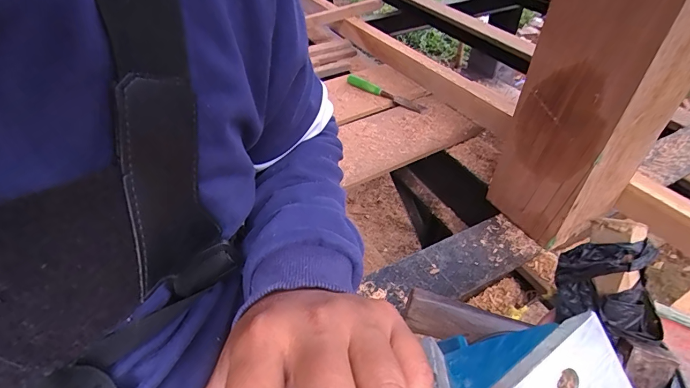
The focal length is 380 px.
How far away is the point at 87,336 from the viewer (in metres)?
0.140

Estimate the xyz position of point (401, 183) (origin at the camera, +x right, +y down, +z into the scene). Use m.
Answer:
(0.163, -0.032, 1.088)

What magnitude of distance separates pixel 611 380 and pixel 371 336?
12.6cm

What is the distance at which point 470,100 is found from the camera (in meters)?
0.870

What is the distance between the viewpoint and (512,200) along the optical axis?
667 mm

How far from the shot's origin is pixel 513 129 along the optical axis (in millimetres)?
619

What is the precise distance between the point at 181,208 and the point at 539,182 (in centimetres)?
57.2

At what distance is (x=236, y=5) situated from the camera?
0.645 ft

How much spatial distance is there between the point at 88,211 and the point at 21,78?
52 millimetres

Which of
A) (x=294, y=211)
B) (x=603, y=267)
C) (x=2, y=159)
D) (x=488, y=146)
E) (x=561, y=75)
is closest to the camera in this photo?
(x=2, y=159)

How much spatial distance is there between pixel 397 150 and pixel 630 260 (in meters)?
0.506

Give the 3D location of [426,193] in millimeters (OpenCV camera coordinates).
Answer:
(223, -2, 1036)

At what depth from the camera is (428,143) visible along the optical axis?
0.825 metres

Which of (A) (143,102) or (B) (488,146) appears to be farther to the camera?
(B) (488,146)

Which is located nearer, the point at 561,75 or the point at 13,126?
the point at 13,126

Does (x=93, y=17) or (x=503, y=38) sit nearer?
(x=93, y=17)

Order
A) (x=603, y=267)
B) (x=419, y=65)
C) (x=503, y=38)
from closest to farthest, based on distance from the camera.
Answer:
1. (x=603, y=267)
2. (x=419, y=65)
3. (x=503, y=38)

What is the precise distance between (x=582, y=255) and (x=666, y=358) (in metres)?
0.120

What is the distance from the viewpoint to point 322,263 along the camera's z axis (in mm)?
242

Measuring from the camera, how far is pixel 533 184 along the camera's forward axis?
2.019 feet

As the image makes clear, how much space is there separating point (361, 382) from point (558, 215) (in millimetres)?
553

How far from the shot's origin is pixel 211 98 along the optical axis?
194 mm

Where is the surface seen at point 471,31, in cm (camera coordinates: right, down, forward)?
(50.0, -64.4, 149.6)
